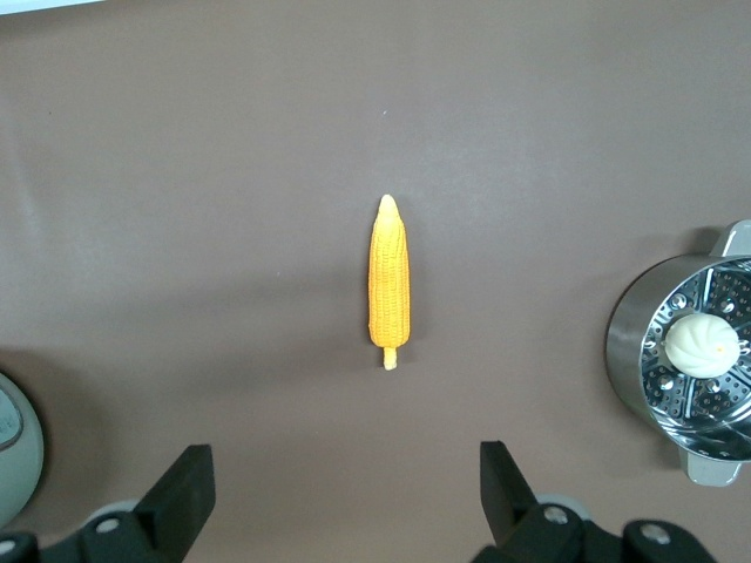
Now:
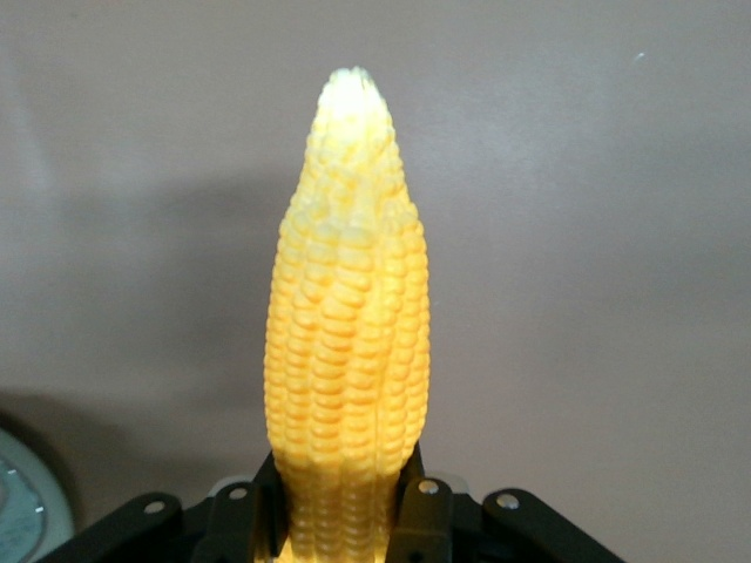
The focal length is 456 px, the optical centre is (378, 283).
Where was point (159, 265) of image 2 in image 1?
[100, 259]
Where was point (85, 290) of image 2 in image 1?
[54, 278]
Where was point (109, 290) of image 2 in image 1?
[70, 277]
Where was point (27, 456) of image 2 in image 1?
[13, 387]
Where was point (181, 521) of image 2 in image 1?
on the gripper
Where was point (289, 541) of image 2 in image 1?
moved
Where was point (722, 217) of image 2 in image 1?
[458, 209]
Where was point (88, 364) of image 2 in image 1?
[56, 327]
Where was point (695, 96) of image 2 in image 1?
[424, 135]
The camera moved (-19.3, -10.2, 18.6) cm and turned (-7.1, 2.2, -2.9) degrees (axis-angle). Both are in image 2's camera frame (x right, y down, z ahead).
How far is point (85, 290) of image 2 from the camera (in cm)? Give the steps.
Same point in image 1: (54, 278)
Lens distortion: small
Corrected for the turn = (54, 278) rotated by (7.1, -2.2, 2.9) degrees = (25, 203)
Disparity in y = 203 - 290 = -87 px
Pixels from centre = 203 - 283 = -80 px
Depth = (focal length · move down - pixels from centre · move ahead) / disparity = (456 · (-10.2) - (-80) · 18.6) / (-87) = (-4651.2 - (-1488)) / (-87) = -3163.2 / (-87) = 36.4 cm
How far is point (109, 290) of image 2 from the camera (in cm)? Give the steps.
Same point in image 1: (70, 277)
Lens distortion: small
Corrected for the turn = (70, 277) rotated by (7.1, -2.2, 2.9) degrees = (42, 202)
Disparity in y = 202 - 290 = -88 px
Pixels from centre = 202 - 283 = -81 px
Depth = (focal length · move down - pixels from centre · move ahead) / disparity = (456 · (-10.2) - (-81) · 18.6) / (-88) = (-4651.2 - (-1506.6)) / (-88) = -3144.6 / (-88) = 35.7 cm
